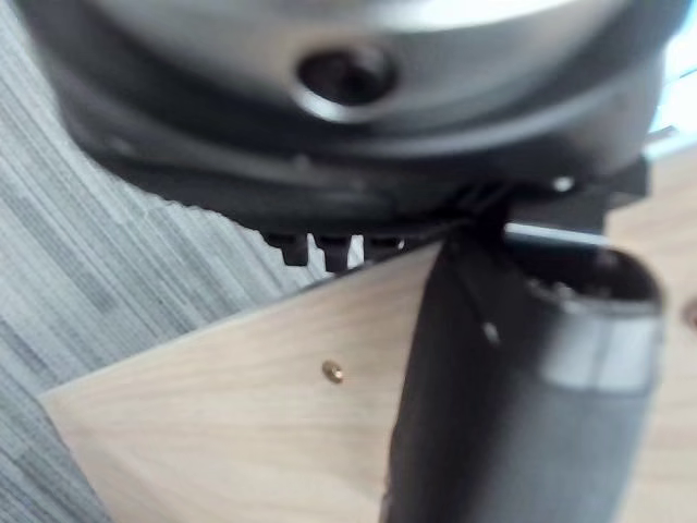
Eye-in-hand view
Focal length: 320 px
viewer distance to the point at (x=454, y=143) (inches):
2
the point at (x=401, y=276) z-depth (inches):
3
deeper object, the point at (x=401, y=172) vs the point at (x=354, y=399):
point at (x=354, y=399)
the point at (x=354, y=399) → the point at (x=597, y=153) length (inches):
3
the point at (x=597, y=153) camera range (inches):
2
